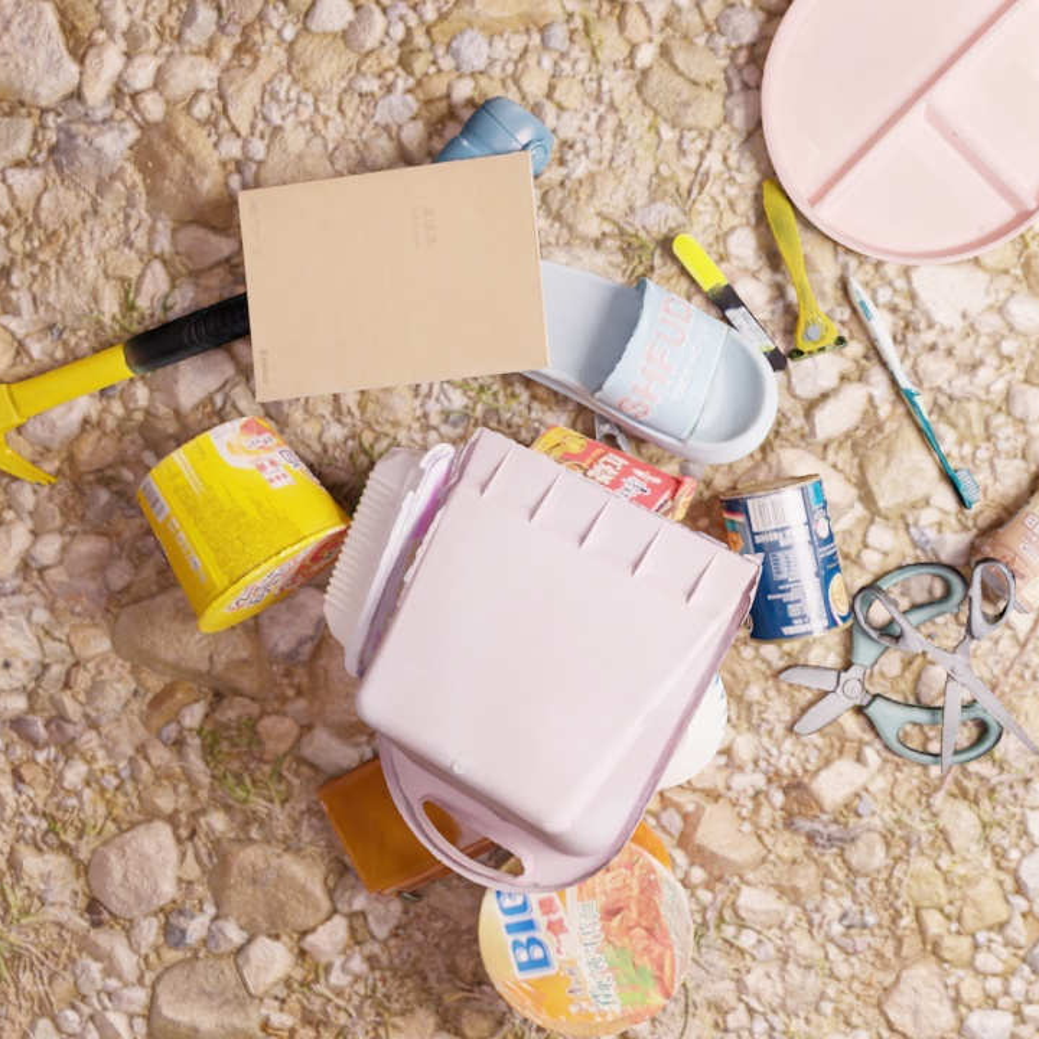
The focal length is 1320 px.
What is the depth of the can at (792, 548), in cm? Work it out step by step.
Edge pixels: (767, 482), (803, 637)
Physical size ≈ 11.5 cm
Size in the image = √((803 - 767)² + (637 - 482)²) = 159 px
Distance = focal length × physical size / size in the image = 1320 × 11.5 / 159 = 95.5 cm
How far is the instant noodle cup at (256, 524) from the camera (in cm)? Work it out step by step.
Edge pixels: (178, 582), (330, 492)
Physical size ≈ 12.7 cm
Size in the image = √((330 - 178)² + (582 - 492)²) = 177 px
Distance = focal length × physical size / size in the image = 1320 × 12.7 / 177 = 94.7 cm
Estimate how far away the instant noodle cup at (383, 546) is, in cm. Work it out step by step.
Edge pixels: (447, 444), (346, 672)
Physical size ≈ 17.9 cm
Size in the image = √((447 - 346)² + (672 - 444)²) = 249 px
Distance = focal length × physical size / size in the image = 1320 × 17.9 / 249 = 94.9 cm
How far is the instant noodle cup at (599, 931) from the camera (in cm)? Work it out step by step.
Edge pixels: (491, 982), (687, 894)
Physical size ≈ 15.8 cm
Size in the image = √((687 - 491)² + (982 - 894)²) = 215 px
Distance = focal length × physical size / size in the image = 1320 × 15.8 / 215 = 97.0 cm
